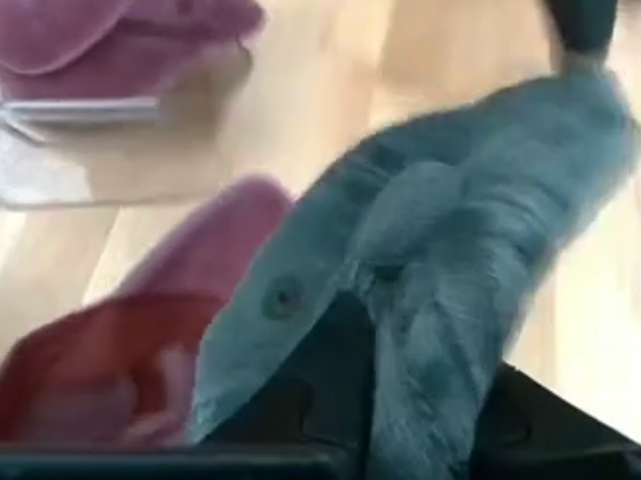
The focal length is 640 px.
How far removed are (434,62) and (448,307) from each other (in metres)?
0.466

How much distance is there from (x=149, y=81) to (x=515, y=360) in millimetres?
278

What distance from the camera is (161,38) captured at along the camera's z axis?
35.2cm

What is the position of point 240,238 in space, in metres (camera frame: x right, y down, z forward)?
(-0.042, -0.001, 0.338)

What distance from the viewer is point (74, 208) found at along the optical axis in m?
0.394

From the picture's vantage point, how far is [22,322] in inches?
13.95

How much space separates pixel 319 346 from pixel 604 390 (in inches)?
14.52

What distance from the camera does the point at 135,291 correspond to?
291 mm

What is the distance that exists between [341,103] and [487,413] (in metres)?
0.426

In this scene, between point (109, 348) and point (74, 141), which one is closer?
point (109, 348)

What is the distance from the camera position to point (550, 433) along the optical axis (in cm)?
6.1

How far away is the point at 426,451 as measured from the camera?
67 millimetres

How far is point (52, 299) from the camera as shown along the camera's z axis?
364mm

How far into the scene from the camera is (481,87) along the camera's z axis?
20.05 inches

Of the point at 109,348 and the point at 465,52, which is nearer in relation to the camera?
the point at 109,348

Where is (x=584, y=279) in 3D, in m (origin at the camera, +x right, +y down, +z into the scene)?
(0.179, 0.026, 0.435)

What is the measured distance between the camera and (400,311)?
87 millimetres

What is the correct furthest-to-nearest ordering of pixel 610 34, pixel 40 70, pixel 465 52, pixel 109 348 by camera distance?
pixel 465 52 > pixel 40 70 > pixel 109 348 > pixel 610 34

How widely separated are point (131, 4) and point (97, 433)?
8.72 inches

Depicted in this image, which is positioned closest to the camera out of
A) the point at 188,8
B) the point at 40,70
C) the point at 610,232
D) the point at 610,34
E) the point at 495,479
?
the point at 495,479

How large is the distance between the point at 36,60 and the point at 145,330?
0.201 meters

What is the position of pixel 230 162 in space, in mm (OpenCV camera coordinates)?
(-61, -52, 431)
